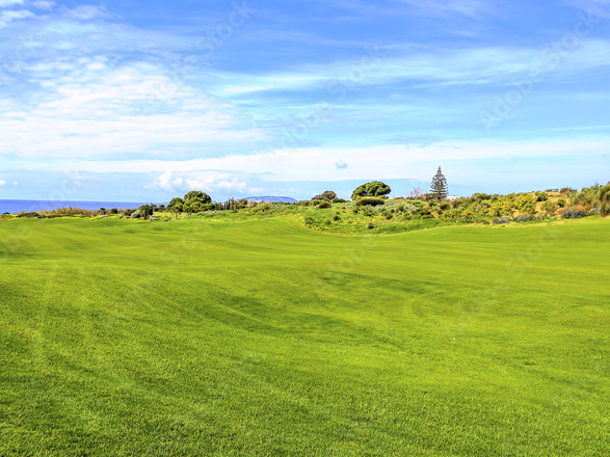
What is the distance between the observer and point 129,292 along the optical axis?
13211mm

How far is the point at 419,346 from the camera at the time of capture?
12.3m

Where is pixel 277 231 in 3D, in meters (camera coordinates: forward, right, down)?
(53.40, -3.38, 0.50)

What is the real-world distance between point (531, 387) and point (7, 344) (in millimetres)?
10757

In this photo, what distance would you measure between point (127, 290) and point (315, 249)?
74.0ft

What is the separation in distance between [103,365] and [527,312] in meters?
13.8

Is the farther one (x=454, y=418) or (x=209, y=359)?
(x=209, y=359)

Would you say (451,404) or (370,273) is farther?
(370,273)

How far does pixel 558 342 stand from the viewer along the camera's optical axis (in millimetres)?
13128

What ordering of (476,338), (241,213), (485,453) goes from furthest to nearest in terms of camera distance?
(241,213)
(476,338)
(485,453)

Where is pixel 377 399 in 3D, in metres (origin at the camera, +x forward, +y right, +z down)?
(8.41, 1.32, 3.20)

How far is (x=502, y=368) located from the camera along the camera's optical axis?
10954 mm

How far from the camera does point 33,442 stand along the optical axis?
5.30 meters

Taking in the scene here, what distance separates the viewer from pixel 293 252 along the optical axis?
3076 centimetres

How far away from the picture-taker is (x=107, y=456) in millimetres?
5339

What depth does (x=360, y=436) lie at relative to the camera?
271 inches

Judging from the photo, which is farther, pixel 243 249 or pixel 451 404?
pixel 243 249

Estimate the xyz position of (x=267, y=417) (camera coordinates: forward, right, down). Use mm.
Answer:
(7165, -625, 3092)

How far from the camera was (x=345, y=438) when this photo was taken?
676cm

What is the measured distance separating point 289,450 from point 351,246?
105ft

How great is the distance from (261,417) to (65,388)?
329 centimetres

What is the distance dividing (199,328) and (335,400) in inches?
197

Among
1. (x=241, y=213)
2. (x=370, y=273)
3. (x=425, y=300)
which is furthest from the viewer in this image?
(x=241, y=213)
